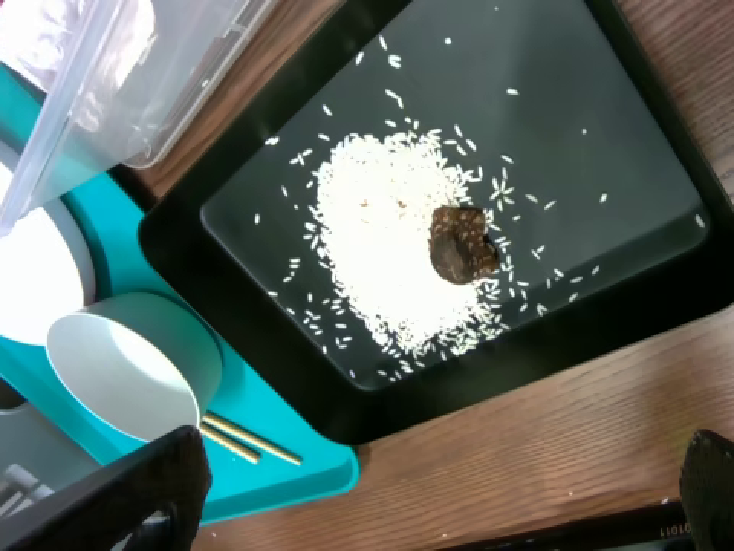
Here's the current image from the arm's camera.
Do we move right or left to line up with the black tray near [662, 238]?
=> Right
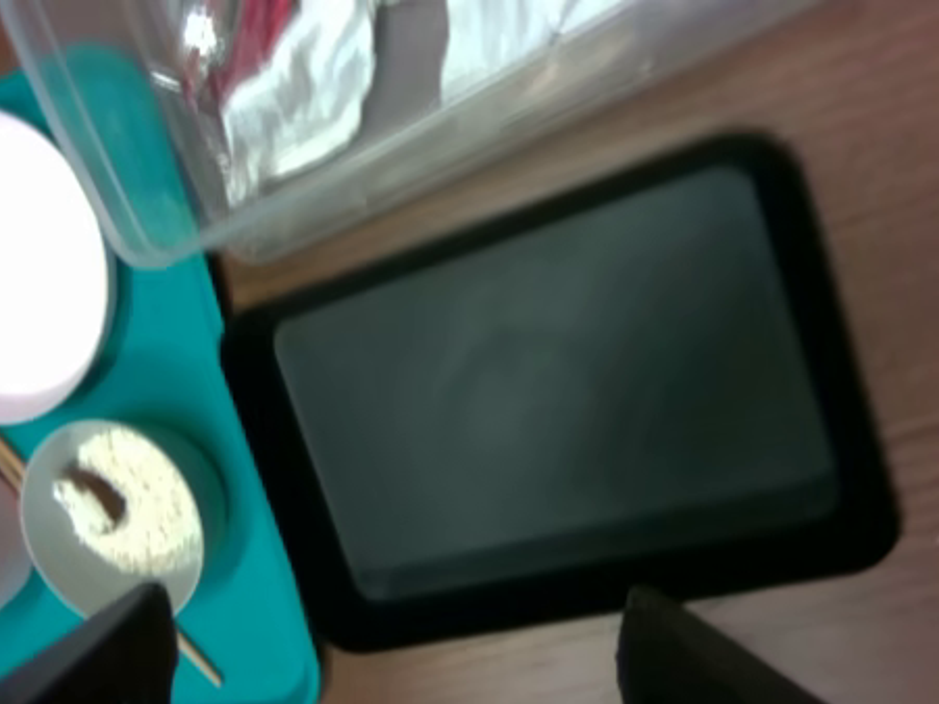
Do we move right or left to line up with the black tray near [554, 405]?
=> Right
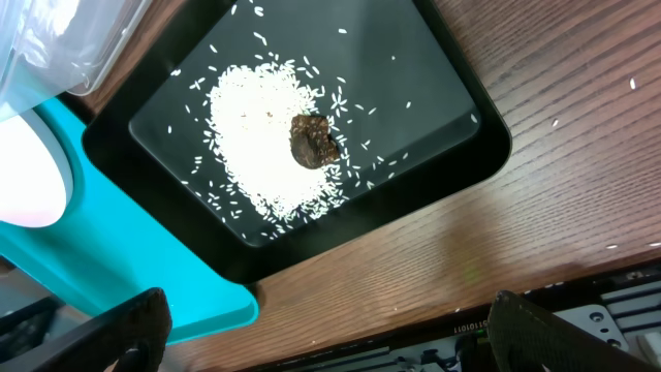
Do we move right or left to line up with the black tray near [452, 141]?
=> Right
